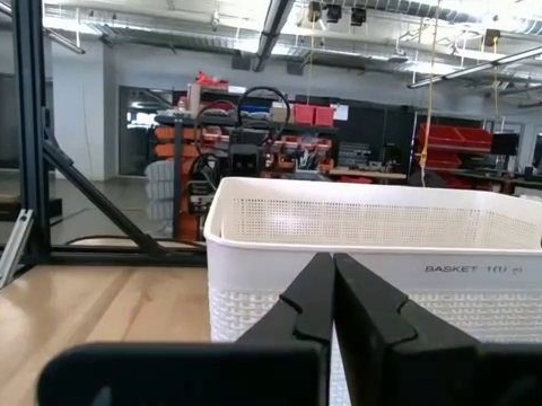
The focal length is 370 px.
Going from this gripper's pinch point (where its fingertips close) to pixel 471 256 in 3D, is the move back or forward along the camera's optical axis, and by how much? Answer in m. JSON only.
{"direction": "forward", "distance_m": 0.057}

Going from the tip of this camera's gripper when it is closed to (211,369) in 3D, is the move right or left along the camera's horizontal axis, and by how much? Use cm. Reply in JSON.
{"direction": "left", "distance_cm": 2.3}

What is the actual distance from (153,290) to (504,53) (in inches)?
203.96

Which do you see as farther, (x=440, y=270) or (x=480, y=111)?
(x=480, y=111)

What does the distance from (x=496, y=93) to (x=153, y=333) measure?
5533 mm

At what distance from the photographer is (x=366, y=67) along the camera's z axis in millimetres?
4530

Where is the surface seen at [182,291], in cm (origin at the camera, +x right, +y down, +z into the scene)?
(-14.8, 14.9, 62.4)

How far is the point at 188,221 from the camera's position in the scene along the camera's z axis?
95.98 inches

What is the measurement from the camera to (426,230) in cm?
41.3

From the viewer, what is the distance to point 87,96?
4.721 meters

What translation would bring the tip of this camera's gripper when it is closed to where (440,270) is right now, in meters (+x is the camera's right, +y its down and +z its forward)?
(0.062, 0.013, 0.058)

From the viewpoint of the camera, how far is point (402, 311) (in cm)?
6.7

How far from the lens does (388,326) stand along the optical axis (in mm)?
62

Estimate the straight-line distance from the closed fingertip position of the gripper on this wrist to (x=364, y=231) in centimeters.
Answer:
30.9

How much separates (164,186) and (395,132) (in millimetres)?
2812

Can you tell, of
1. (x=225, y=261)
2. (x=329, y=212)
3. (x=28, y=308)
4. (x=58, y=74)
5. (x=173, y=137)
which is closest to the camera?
(x=225, y=261)

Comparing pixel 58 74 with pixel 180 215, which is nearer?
pixel 180 215

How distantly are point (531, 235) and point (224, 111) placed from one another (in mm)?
2141

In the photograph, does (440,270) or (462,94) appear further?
(462,94)

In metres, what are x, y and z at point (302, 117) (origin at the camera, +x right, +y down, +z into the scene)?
(0.188, -0.510, 2.181)

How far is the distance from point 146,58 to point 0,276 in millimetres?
4681

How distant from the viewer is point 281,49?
437.8 cm

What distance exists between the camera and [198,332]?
50.2 cm

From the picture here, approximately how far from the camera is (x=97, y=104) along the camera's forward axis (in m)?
4.733

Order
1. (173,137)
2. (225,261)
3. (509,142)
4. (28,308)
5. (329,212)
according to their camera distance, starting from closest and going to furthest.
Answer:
1. (225,261)
2. (329,212)
3. (28,308)
4. (173,137)
5. (509,142)

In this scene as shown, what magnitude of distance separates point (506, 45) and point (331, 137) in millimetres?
3564

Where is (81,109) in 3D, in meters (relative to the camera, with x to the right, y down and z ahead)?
(-2.376, -1.174, 4.738)
